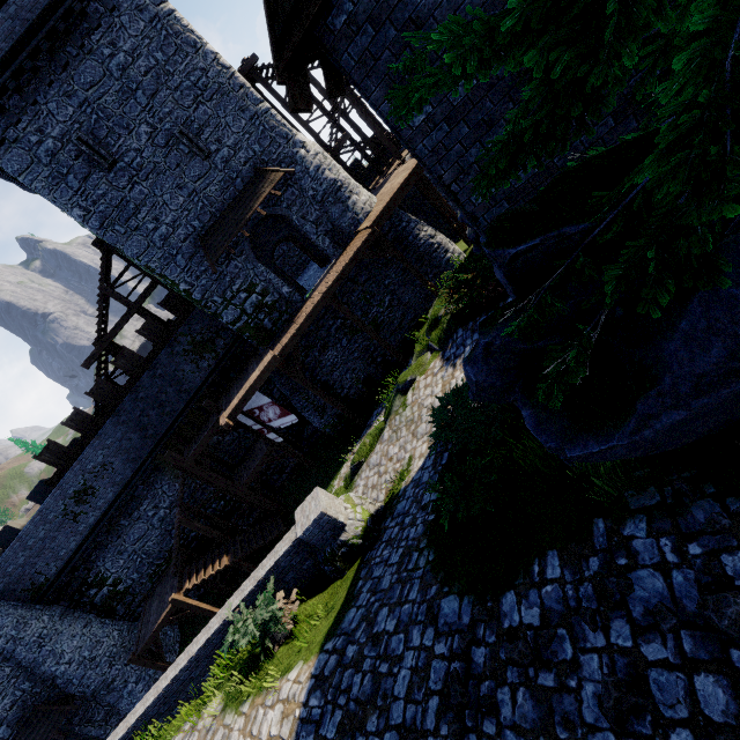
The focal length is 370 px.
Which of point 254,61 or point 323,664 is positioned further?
point 254,61

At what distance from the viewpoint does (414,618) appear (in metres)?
6.05

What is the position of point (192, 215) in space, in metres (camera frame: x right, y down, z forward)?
(-8.42, -7.33, 17.56)

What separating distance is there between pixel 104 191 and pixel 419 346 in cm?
1534

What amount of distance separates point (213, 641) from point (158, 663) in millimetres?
10806

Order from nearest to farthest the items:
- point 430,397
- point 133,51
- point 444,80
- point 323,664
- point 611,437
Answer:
1. point 444,80
2. point 611,437
3. point 323,664
4. point 430,397
5. point 133,51

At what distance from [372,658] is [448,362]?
28.2 ft

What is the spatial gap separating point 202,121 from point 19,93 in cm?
661

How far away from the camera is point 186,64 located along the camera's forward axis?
53.6ft

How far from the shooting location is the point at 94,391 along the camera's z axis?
19.7 m

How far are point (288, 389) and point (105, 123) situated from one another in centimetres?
1408

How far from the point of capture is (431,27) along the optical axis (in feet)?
15.1

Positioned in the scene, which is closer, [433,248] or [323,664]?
[323,664]

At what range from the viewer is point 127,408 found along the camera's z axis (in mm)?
19578

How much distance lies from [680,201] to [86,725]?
30.0 meters

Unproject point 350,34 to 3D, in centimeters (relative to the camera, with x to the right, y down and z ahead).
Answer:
(-25, -433, 477)

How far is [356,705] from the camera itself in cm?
564

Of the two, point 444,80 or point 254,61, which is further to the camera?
point 254,61

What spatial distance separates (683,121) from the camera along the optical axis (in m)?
1.55

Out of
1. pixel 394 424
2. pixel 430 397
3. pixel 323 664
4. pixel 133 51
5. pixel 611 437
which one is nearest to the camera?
pixel 611 437

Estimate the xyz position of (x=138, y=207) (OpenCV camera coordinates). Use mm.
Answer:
(-10495, -7354, 16750)

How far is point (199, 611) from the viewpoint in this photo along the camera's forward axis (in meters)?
17.5

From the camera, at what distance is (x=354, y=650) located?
6.50 m
